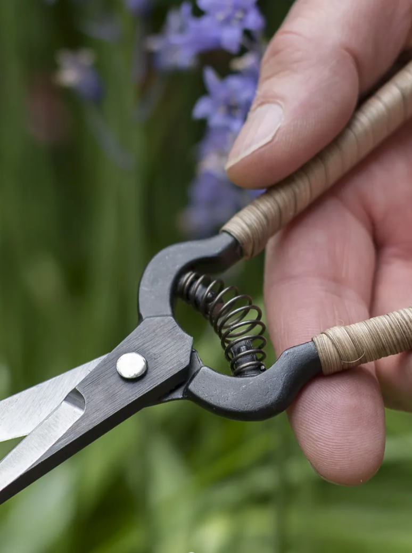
If you measured the spring coil with a tape, what would you get along its longest side? I need it in mm. Tell me briefly.
Answer:
27 millimeters.
How far away from the viewer does the purple bluebell flower near (225,100) sit? I need it in mm. Tell me briefly.
Answer:
Close to 246 millimeters.
Determine whether the purple bluebell flower near (225,100) is narrower than 36 millimeters. Reply YES or NO.
Answer:
YES.
What gripper opening do I need for the spring coil? I need it in mm. Tell me briefly.
Answer:
About 11 millimeters, judging by the image.
i need the depth for the spring coil
I need it in mm. Tell me briefly.
Answer:
Looks like 205 millimeters.
